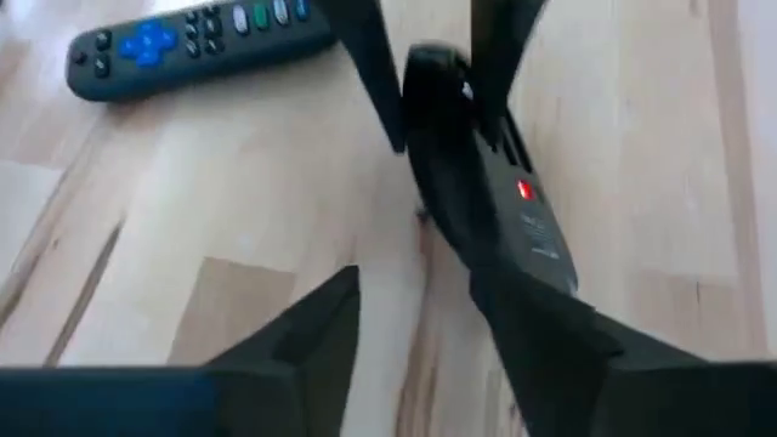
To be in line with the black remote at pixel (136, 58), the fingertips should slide 13.1 centimetres to the left.
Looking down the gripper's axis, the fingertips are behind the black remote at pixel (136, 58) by 10.8 centimetres.
